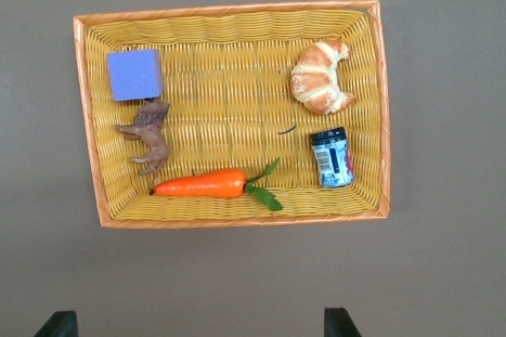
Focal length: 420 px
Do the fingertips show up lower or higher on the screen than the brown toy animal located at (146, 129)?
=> lower
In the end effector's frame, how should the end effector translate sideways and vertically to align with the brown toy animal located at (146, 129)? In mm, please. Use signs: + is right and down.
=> -99, -58
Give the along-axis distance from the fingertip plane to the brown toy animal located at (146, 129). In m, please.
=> 0.422
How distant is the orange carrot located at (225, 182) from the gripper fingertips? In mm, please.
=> 417
